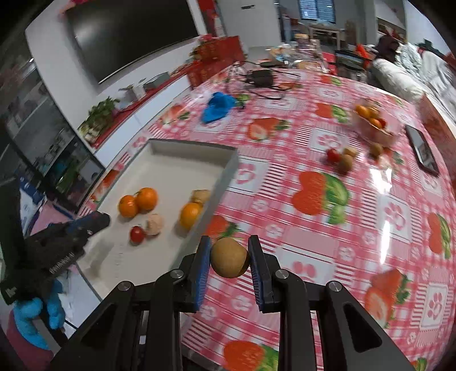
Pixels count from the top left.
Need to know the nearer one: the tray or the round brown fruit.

the round brown fruit

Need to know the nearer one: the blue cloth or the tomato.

the tomato

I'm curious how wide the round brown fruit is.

2.7 cm

